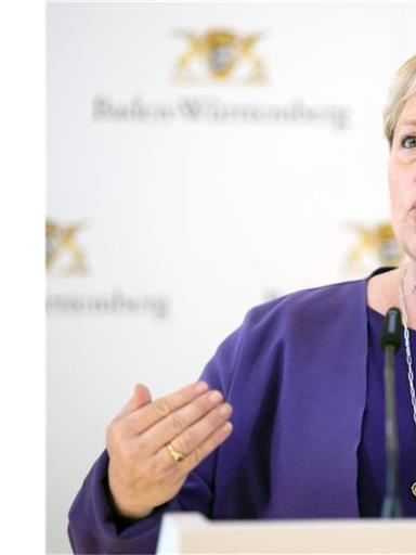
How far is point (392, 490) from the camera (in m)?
2.222
